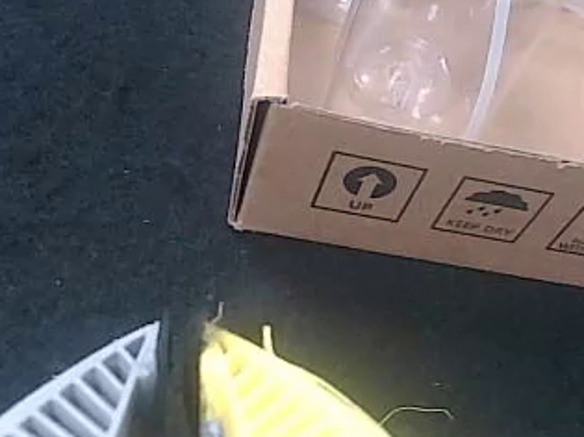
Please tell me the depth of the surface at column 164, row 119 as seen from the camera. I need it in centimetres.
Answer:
~24.3 centimetres
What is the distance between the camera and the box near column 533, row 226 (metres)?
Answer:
~0.217 metres
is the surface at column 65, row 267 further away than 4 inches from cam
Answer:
yes
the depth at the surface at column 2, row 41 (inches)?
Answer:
~9.7 inches
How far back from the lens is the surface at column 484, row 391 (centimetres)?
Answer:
~21.8 centimetres
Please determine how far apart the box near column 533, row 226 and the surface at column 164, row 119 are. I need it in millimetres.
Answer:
~106 millimetres
